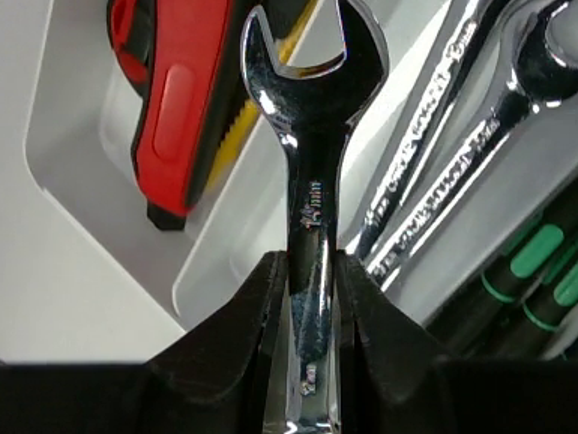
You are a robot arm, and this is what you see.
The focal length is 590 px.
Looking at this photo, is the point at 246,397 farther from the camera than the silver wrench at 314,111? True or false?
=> False
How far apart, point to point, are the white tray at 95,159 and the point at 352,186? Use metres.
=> 0.140 metres
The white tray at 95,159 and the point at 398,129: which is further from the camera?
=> The white tray at 95,159
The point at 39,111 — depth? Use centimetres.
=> 25.7 centimetres
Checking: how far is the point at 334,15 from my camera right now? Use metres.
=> 0.170 metres
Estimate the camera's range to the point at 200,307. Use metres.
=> 0.259 metres
